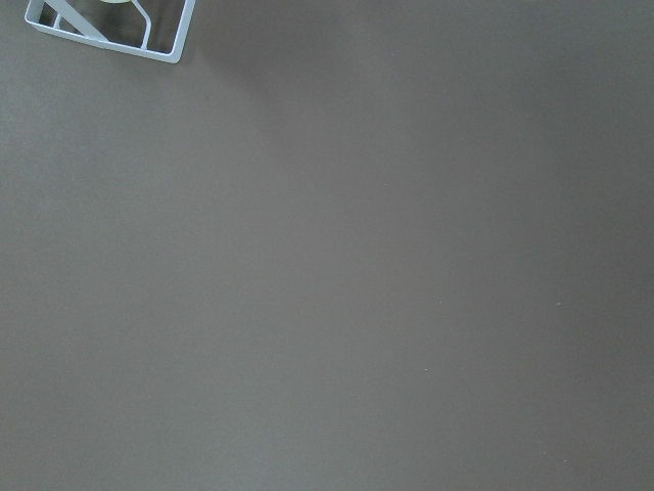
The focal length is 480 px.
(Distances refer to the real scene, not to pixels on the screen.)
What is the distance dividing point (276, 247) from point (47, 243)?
193 millimetres

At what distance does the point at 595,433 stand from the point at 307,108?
0.34 m

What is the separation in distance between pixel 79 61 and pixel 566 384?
18.64 inches

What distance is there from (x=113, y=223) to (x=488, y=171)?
30.6cm

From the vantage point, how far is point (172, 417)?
382 mm

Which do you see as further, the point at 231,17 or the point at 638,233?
the point at 231,17

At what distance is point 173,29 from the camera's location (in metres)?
0.40

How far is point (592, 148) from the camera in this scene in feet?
1.21

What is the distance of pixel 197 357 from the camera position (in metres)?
0.38

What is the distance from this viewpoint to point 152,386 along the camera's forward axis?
38.4 cm

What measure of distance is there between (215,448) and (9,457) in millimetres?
174

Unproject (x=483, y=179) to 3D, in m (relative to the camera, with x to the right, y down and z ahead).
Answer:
(0.123, -0.054, 0.373)

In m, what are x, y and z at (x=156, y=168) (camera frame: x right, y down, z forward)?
(-0.141, -0.066, 0.392)

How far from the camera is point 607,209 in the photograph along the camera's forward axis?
1.200ft

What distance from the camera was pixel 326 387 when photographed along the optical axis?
14.74 inches

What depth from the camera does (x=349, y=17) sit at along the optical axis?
387mm

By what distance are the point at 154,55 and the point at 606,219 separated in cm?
38.1

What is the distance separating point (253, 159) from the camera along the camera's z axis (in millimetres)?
387

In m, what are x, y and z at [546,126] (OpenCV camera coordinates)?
(0.171, -0.095, 0.372)
